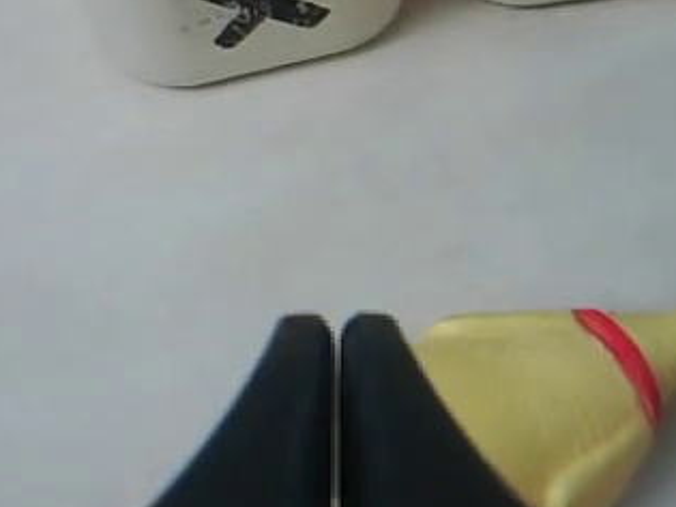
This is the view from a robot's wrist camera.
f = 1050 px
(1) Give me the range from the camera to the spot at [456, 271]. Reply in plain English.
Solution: The spot at [456, 271] has a depth from the camera of 45.4 cm.
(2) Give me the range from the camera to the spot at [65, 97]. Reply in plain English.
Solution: The spot at [65, 97] has a depth from the camera of 50.4 cm.
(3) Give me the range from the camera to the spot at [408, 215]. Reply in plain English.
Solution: The spot at [408, 215] has a depth from the camera of 46.8 cm.
